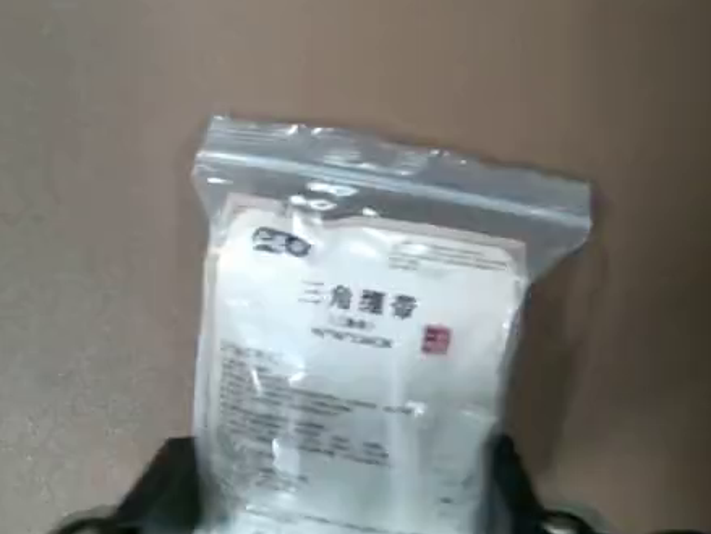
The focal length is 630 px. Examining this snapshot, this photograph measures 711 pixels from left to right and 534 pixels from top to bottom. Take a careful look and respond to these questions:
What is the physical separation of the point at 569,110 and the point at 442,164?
0.111ft

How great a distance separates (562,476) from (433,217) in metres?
0.07

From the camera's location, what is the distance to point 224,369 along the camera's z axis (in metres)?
0.14

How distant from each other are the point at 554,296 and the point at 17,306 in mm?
139

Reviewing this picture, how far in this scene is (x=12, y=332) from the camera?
0.17 m

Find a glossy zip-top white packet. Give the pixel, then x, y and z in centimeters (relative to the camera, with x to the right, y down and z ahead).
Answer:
(361, 394), at (0.1, 2.7, 13.6)

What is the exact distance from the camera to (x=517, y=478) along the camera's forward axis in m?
0.12

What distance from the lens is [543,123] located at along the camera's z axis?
0.495 ft

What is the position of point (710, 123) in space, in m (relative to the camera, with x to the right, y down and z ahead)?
(0.086, -0.035, 0.147)

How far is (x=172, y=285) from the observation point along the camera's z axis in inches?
6.42

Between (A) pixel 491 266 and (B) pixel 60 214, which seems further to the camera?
(B) pixel 60 214

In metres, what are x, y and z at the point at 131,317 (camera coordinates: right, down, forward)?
(-0.058, 0.013, 0.165)

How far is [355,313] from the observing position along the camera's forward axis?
13.4cm

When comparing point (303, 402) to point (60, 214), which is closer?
point (303, 402)

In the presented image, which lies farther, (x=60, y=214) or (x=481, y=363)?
(x=60, y=214)

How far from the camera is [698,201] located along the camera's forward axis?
5.88 inches

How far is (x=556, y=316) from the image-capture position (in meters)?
0.15
